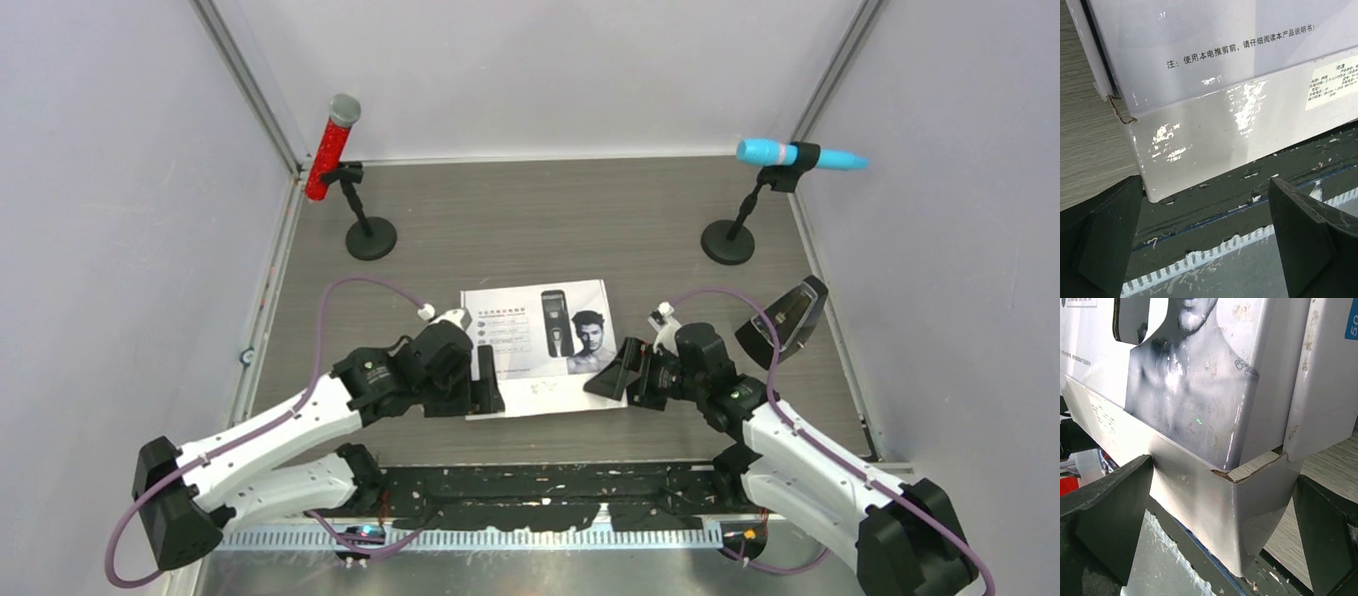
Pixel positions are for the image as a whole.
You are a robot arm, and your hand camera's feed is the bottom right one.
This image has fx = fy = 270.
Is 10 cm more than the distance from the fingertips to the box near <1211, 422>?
yes

